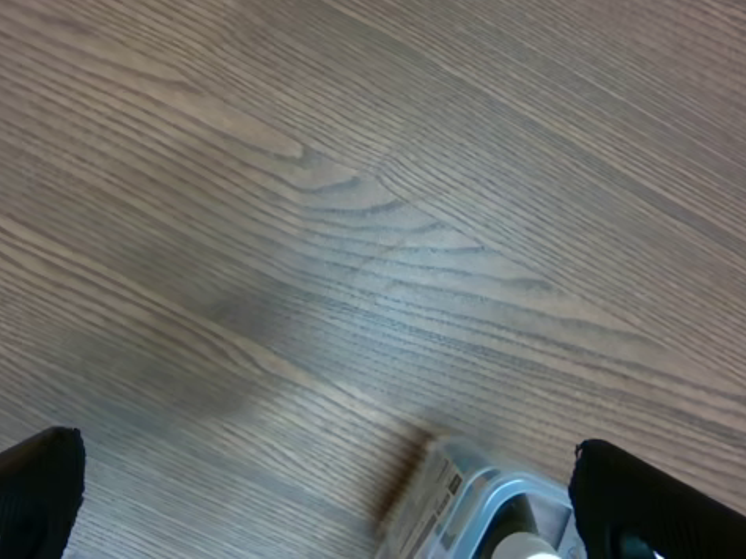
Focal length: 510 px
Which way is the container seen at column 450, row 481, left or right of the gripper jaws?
I'd say right.

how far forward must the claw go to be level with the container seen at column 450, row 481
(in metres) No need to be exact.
Roughly 0.14 metres ahead of the tips.

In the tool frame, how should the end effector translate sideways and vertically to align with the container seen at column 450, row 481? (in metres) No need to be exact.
You'd move 0.07 metres right and 0.16 metres down.

